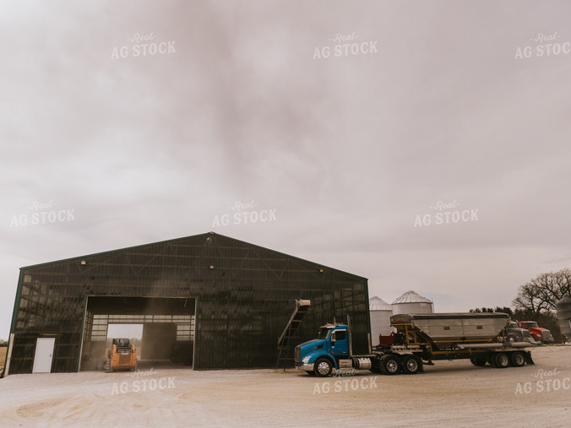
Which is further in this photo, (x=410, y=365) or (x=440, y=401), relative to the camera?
(x=410, y=365)

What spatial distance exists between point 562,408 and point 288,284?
20126mm

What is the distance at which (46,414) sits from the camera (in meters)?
11.5

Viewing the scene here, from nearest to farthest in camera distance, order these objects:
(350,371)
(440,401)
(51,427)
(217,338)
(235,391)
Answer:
(51,427), (440,401), (235,391), (350,371), (217,338)

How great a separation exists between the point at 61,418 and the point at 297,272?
2106cm

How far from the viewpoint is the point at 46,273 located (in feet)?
85.1

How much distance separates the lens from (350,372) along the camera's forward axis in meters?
22.0

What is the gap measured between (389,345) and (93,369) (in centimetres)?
2390

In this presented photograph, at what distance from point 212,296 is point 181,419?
704 inches

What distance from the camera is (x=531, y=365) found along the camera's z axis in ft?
80.5

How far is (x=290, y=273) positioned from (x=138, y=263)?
38.7ft

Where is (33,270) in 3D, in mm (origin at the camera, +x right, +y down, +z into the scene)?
(-17952, 4075, 25754)

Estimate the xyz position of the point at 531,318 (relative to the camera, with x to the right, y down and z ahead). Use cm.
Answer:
(4740, 2034, 7317)

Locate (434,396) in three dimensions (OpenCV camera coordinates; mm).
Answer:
(5633, 6940, 14240)

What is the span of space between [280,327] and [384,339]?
341 inches

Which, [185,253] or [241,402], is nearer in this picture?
[241,402]

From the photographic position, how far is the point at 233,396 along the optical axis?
14953 millimetres

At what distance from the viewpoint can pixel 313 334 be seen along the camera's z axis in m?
29.3

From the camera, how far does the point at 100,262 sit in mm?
26968

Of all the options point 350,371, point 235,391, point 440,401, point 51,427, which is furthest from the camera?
point 350,371

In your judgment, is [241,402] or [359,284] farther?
[359,284]

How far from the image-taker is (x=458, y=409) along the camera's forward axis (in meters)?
11.7

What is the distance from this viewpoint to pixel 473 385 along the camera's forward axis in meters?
17.1
